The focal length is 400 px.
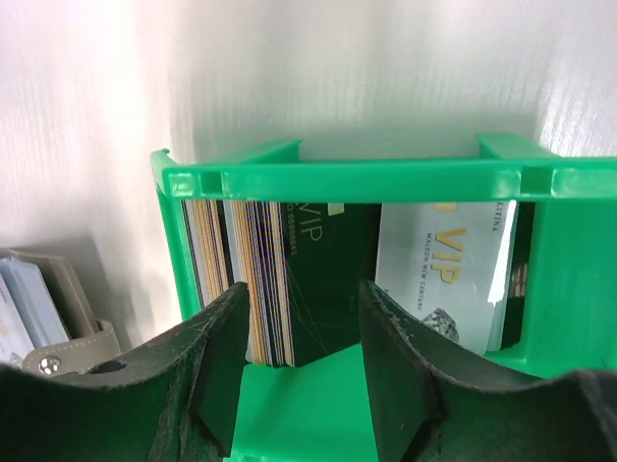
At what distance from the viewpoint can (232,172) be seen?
0.12 m

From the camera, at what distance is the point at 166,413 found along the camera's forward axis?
61 mm

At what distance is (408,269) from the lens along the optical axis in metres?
0.18

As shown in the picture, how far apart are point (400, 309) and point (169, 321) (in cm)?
17.9

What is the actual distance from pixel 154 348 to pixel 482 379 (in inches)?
2.56

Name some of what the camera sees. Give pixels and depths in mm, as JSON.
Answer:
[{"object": "silver VIP card", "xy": [447, 263], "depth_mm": 173}, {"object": "dark card", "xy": [330, 267], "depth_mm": 179}, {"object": "green tray", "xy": [396, 176], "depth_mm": 106}]

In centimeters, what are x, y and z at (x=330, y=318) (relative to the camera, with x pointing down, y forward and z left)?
(4.1, 18.7, -1.0)

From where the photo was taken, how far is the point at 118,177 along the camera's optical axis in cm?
22.4

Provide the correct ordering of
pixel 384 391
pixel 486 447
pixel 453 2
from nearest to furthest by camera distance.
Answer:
pixel 486 447, pixel 384 391, pixel 453 2

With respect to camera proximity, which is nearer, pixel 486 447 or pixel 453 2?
pixel 486 447

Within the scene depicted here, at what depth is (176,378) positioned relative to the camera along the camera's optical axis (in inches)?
2.72

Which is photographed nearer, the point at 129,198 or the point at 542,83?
the point at 542,83

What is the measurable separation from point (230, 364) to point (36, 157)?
20.3 centimetres

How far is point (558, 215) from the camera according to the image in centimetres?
16.6

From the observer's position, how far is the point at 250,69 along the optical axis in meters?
0.18

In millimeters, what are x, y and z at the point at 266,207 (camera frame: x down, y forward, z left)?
(-9, 157, 17)

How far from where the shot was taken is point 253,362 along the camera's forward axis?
0.621 feet

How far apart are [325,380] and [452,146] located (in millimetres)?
120
